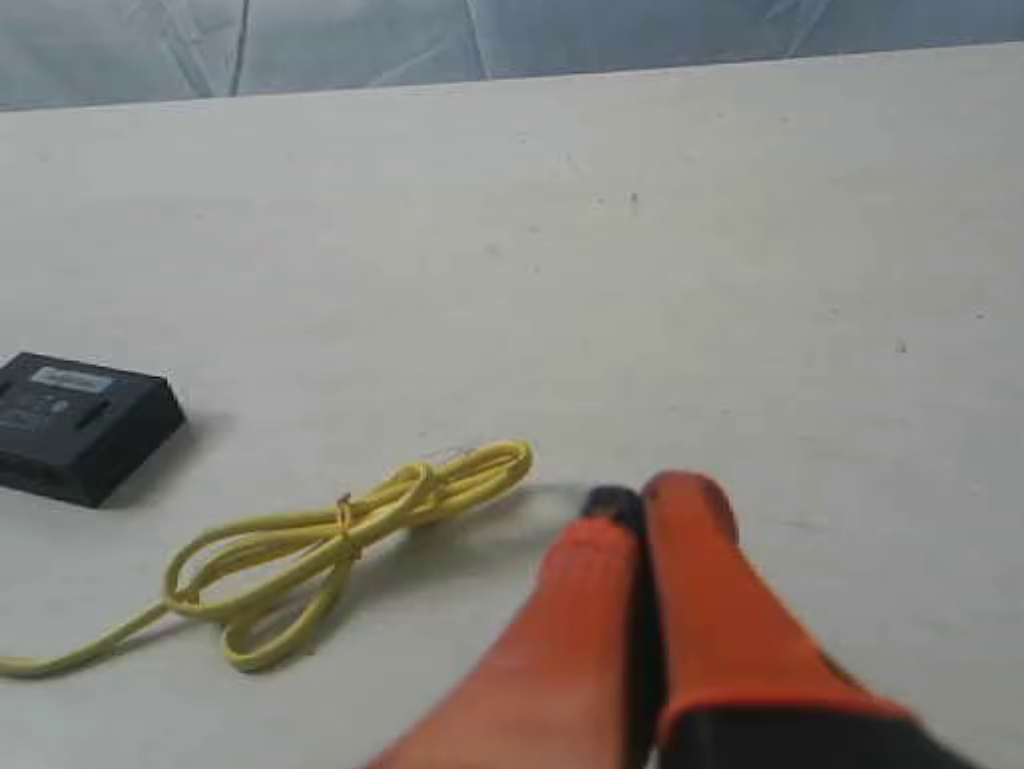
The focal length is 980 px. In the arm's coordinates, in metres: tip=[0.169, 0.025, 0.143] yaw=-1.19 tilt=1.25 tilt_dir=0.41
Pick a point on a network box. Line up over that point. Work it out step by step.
Network box: pixel (78, 429)
Spot straight below the gripper: below the picture
Offset right in the picture: about -0.230 m
Offset up in the picture: about 0.198 m
Picture right, in the arm's axes = (cos(yaw), sin(yaw)) = (cos(-1.19), sin(-1.19)) = (0.372, -0.928)
Picture up, in the arm's axes = (-sin(yaw), cos(yaw)) = (0.928, 0.372)
Move = offset right * picture right + offset up * picture up = -0.230 * (0.372, -0.928) + 0.198 * (0.928, 0.372) = (0.098, 0.287) m
New position = tip + move = (0.169, 0.025) + (0.098, 0.287) = (0.267, 0.312) m
Length of the move = sqrt(0.098^2 + 0.287^2) = 0.303 m
Lined up to begin with (within 0.02 m)? 0.303 >= 0.02, so no
